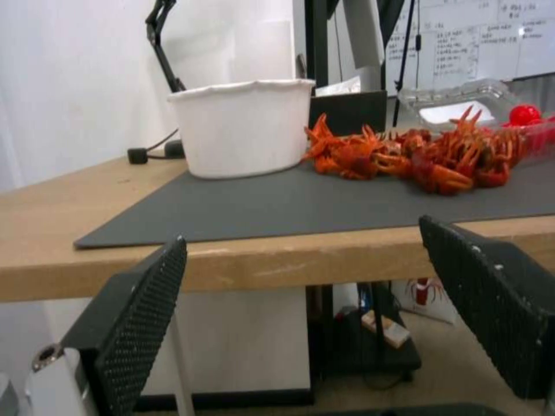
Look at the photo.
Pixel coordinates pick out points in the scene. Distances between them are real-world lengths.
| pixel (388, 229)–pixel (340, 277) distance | 1.9 inches |
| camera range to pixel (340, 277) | 7.9 inches |
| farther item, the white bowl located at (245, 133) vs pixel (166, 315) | the white bowl located at (245, 133) |
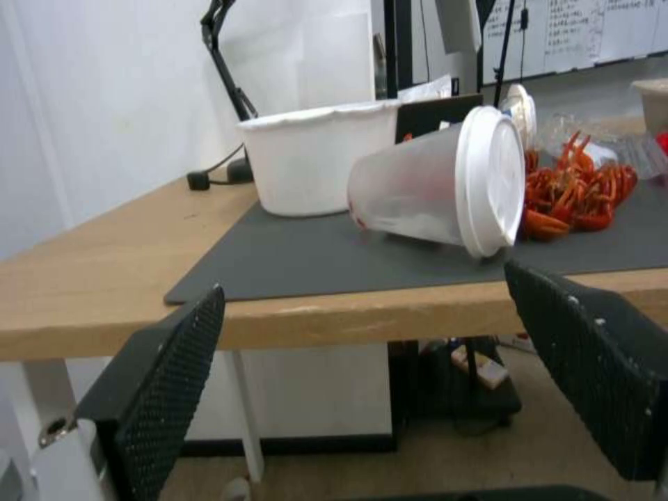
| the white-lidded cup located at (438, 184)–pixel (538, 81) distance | 111.1 inches |
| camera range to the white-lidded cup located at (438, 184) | 10.0 inches |
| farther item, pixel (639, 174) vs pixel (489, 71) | pixel (489, 71) |
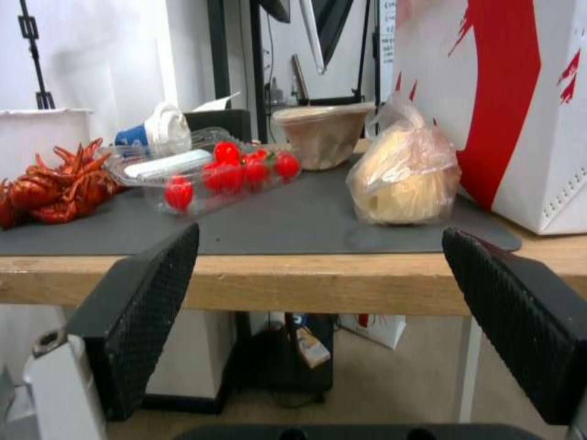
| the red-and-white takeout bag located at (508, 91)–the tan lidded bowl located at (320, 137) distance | 9.2 inches |
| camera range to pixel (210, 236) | 10.1 inches |
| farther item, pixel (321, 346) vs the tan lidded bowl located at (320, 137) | pixel (321, 346) |
